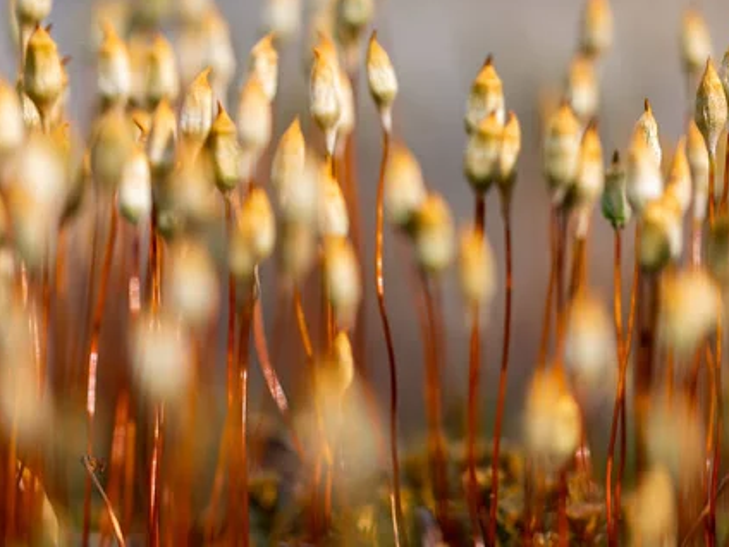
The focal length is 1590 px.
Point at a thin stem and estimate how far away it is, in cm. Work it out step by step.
Pixel: (504, 360)
Opposite edges: (490, 542), (508, 191)
Span in pixels = sqrt((508 - 490)^2 + (542 - 191)^2) = 351 px
Real span: about 1.9 cm
Depth = focal length * real span / span in pixels = 1590 * 1.9 / 351 = 8.6 cm
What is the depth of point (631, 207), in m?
0.088
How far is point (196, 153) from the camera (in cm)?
8.9
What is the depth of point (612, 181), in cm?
8.7
